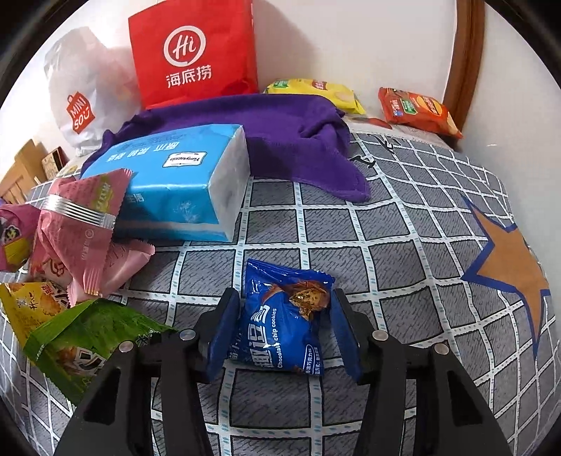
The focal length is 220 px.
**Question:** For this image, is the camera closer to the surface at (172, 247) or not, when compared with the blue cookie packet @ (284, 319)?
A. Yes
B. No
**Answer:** B

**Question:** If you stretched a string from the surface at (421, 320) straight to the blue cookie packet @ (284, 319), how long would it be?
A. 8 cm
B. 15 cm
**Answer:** A

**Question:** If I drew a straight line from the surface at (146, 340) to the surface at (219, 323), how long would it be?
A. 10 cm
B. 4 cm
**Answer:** B

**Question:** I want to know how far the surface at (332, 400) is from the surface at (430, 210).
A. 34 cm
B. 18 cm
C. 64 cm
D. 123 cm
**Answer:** B

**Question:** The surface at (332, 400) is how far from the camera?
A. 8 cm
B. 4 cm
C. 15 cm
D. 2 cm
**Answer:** A

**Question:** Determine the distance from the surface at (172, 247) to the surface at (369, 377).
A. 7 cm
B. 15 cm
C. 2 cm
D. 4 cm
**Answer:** B

